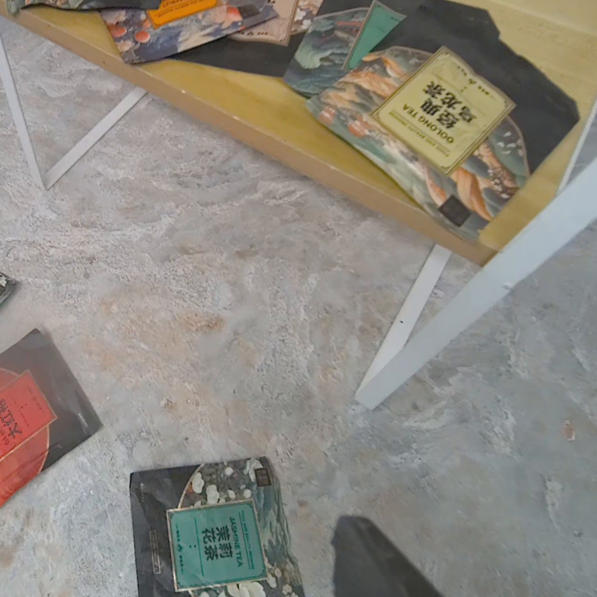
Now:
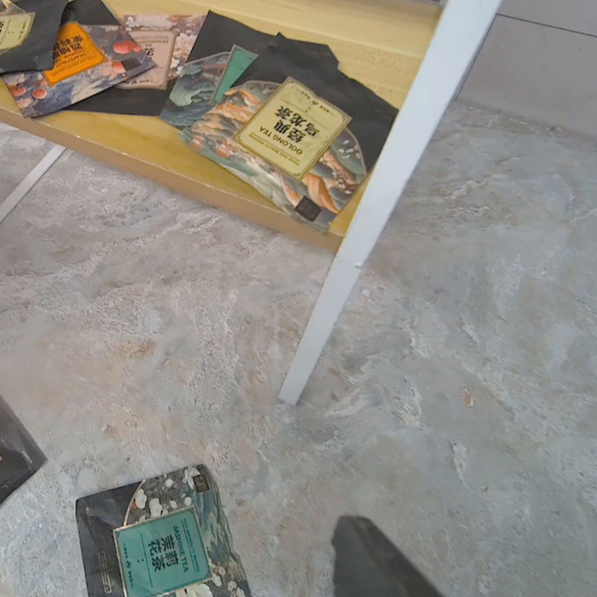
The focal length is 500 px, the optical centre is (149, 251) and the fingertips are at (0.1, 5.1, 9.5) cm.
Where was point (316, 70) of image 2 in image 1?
[477, 41]
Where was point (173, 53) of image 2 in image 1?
[298, 2]
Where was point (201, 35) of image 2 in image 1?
out of view
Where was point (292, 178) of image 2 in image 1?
[438, 171]
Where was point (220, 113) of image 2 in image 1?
[357, 82]
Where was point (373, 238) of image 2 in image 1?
[538, 259]
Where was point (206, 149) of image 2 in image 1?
[337, 125]
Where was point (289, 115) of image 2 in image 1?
[441, 94]
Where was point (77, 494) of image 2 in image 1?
[132, 466]
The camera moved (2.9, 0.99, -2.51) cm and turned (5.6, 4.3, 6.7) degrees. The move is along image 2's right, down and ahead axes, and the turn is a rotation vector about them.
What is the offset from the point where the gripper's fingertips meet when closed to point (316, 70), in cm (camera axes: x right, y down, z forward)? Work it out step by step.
In image 1: (477, 41)
Lens distortion: small
With the camera's turn undone = (477, 41) rotated by (-5.6, -4.3, -6.7) degrees = (394, 72)
Disparity in x = 394 - 316 = 78 px
Pixels from centre = 394 - 149 = 245 px
Depth = (focal length * move right - pixels from centre * move ahead) / disparity = (500 * 2.9 - 245 * (-2.51)) / 78 = (1450 - (-614.95)) / 78 = 2064.95 / 78 = 26.5 cm
Right of the camera ~ 8.8 cm
Down from the camera ~ -8.9 cm
Offset = (right, down, depth) - fingertips = (8.8, -8.9, 26.5) - (0.1, 5.1, 9.5) = (8.7, -14.0, 17.0) cm
Between the fingers? no
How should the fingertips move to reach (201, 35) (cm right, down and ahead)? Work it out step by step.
In image 1: out of view, so can't triangulate
Estimated depth ~ 28.9 cm
Right of the camera ~ 3.0 cm
Down from the camera ~ -11.7 cm
Offset = (right, down, depth) - fingertips = (3.0, -11.7, 28.9) - (0.1, 5.1, 9.5) = (2.9, -16.8, 19.4) cm
Between the fingers? no
